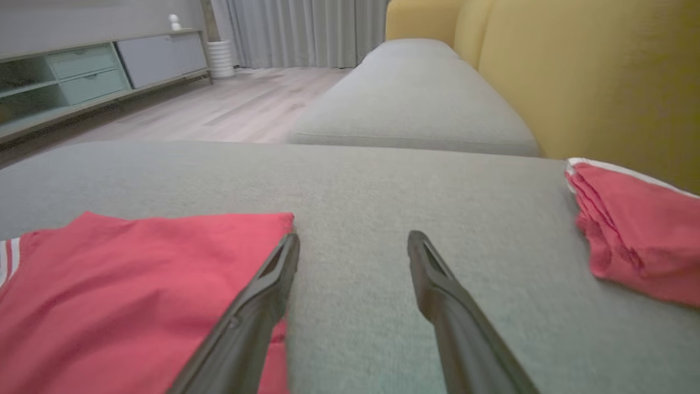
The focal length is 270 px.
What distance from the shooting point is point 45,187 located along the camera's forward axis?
0.34 m

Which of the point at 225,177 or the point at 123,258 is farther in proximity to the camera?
the point at 225,177

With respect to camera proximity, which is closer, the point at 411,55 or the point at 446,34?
the point at 411,55

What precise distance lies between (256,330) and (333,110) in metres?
0.64

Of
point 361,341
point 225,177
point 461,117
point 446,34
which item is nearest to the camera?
point 361,341

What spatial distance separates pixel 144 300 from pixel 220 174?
0.21 m

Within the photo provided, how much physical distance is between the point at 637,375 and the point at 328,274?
197 mm

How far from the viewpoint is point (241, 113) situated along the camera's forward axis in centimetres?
195.2

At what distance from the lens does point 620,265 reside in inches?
7.21

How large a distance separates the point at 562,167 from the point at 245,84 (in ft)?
9.78

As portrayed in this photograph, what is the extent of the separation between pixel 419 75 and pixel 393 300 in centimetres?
91.4

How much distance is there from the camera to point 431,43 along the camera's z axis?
79.00 inches

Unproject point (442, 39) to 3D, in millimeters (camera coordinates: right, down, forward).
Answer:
(789, -1342, 2401)

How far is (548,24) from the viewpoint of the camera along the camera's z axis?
651 mm

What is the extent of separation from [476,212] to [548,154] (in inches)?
16.49

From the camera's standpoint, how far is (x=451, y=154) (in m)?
0.39

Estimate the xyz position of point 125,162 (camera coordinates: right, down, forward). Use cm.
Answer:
(-32.5, -5.0, 39.1)

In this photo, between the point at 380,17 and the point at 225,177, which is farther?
the point at 380,17

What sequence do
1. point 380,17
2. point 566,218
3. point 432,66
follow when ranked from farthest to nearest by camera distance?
point 380,17
point 432,66
point 566,218

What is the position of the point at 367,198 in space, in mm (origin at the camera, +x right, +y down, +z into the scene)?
(18, 2, 281)

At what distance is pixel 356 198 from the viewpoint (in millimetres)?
281

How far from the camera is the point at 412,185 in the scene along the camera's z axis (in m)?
0.30

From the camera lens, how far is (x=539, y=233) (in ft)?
0.78
